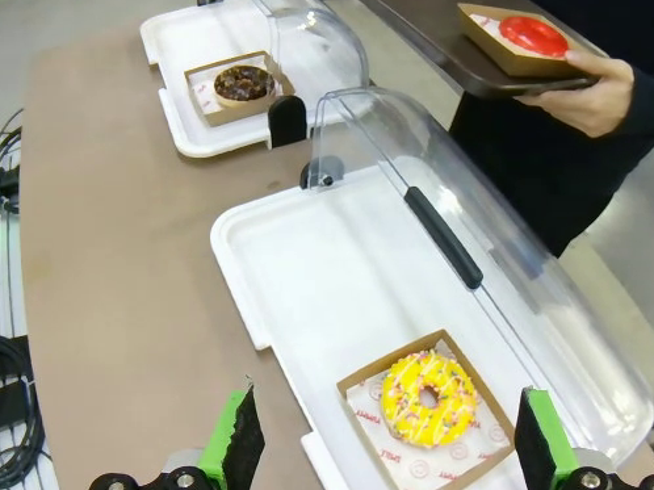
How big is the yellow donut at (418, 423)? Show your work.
Physical size ≈ 9.4 cm
Edge pixels: (428, 351), (428, 447)
Size in pixels = 447 − 351 = 96 px
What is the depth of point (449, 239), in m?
0.334
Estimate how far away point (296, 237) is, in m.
0.553
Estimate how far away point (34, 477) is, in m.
0.475
